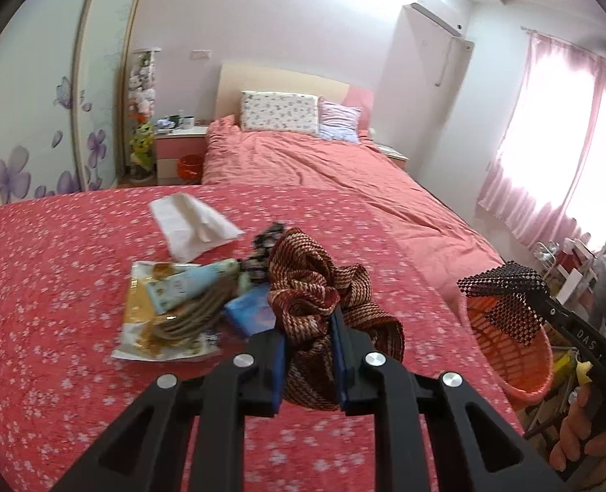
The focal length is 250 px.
Is the white tissue located at (x=192, y=226) more remote from the camera than the basket located at (x=513, y=354)?
[1] Yes
[2] No
Answer: [2] No
Which object lies further away from the lens, the snack wrapper located at (x=147, y=325) or the red-brown woven cloth located at (x=320, y=296)?
[1] the snack wrapper
[2] the red-brown woven cloth
Answer: [1] the snack wrapper
is the camera less than 20cm away from the tube located at (x=184, y=284)
[1] No
[2] Yes
Answer: [1] No
How far away from the viewer does the blue packet located at (x=250, y=312) sit?
[1] 38cm
[2] 22cm
Answer: [2] 22cm
Between the spot at (x=220, y=252) and the spot at (x=351, y=181), which is further from where the shot was taken?
[1] the spot at (x=220, y=252)
[2] the spot at (x=351, y=181)
Answer: [2] the spot at (x=351, y=181)
How much further away from here is the spot at (x=450, y=110) than the spot at (x=95, y=281)?
[1] 458cm
[2] 101cm
[3] 216cm
[4] 48cm
Answer: [3] 216cm
Is the spot at (x=252, y=172) more in the foreground than the spot at (x=361, y=137)?
[1] No
[2] Yes
Answer: [2] Yes
